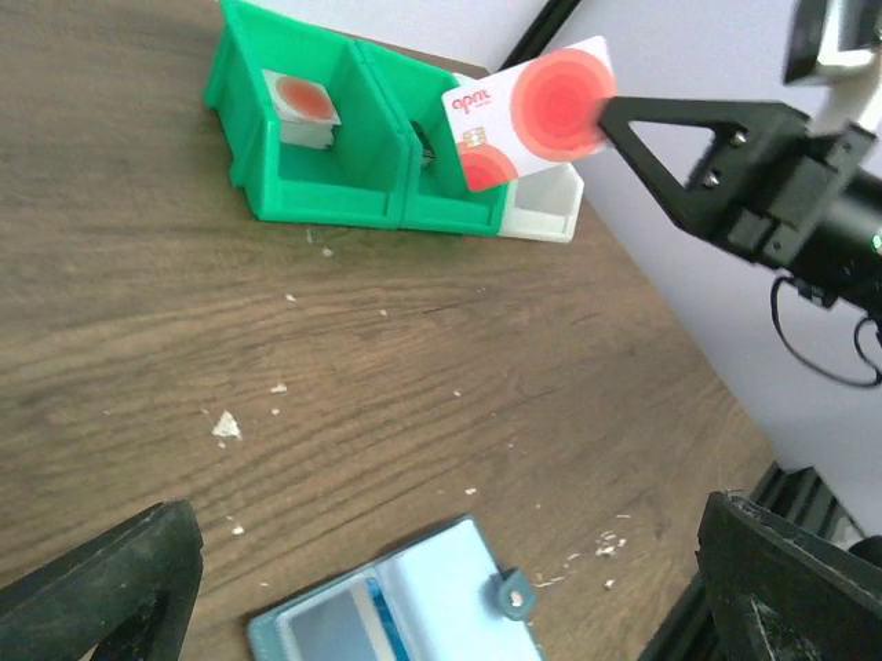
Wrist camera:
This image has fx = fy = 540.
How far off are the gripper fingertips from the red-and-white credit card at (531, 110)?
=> 0.240 metres.
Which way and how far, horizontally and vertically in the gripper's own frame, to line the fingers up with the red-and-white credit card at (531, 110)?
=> Right by 0.043 metres and up by 0.060 metres.
